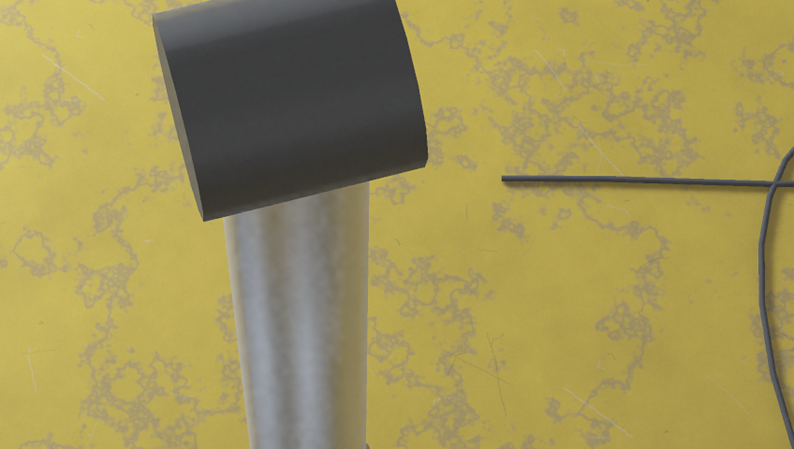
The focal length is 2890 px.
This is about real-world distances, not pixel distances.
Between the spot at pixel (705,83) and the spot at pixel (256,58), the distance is 0.79 m.
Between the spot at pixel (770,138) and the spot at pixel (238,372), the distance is 0.32 m.
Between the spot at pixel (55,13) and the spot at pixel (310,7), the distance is 0.79 m.
